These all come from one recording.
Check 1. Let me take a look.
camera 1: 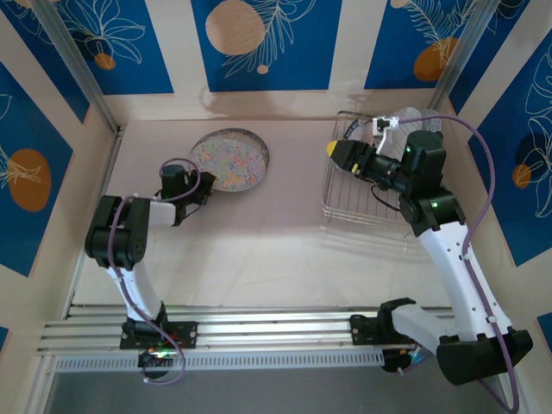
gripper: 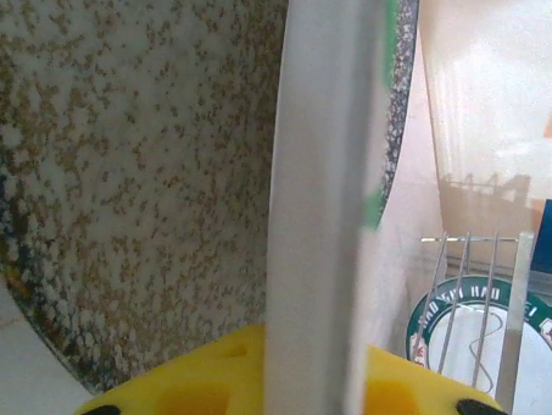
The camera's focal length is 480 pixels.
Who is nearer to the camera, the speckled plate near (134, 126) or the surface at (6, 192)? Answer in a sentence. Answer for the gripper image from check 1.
The surface at (6, 192) is closer to the camera.

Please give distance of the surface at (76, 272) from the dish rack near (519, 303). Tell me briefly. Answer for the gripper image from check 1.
Roughly 43.7 cm.

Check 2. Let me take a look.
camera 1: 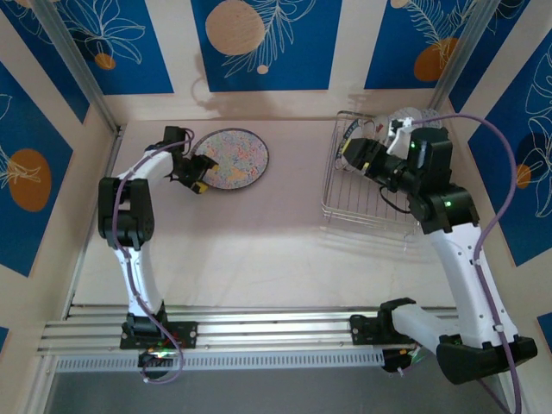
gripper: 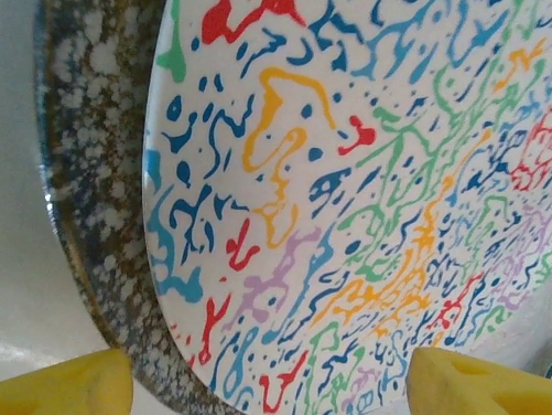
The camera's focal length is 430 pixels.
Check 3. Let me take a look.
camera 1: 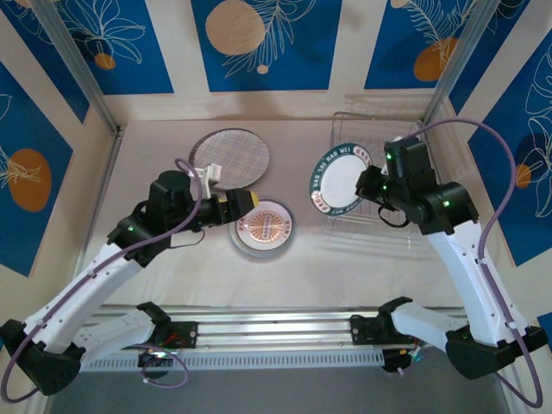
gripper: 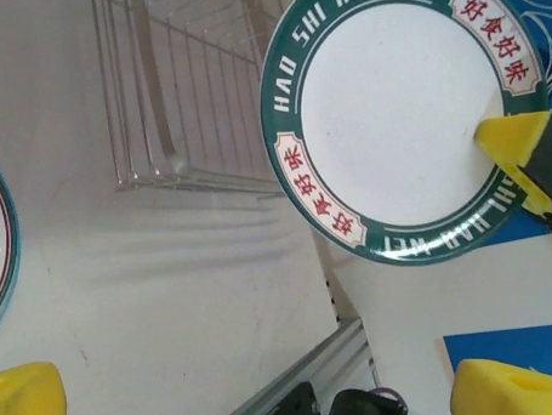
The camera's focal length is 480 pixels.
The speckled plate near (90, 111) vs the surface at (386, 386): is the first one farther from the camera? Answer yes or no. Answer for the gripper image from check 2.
no

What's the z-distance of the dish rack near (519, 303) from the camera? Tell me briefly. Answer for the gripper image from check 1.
43.9 cm from the camera.

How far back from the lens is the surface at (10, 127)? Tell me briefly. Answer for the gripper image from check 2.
Somewhere near 8.0 cm.

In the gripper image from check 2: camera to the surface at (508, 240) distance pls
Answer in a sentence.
The depth is 20.0 cm.

